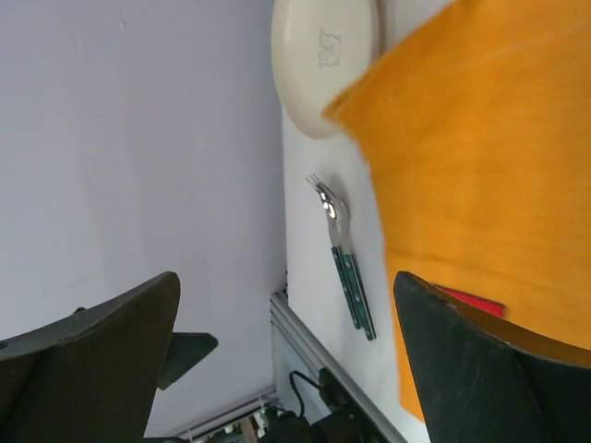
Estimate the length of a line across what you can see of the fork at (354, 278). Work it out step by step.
Actual span ≈ 20.9 cm
Edge pixels: (322, 181), (374, 337)
Apparent span = √((374 − 322)² + (337 − 181)²) = 164 px
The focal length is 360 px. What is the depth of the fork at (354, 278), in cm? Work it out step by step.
Distance from the camera = focal length × actual span ÷ apparent span = 360 × 20.9 ÷ 164 = 45.9 cm
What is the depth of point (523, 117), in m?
0.242
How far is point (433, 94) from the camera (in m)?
0.301
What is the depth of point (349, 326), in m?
0.514
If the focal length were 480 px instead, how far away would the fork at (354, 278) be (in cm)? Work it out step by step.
Distance from the camera = focal length × actual span ÷ apparent span = 480 × 20.9 ÷ 164 = 61.2 cm
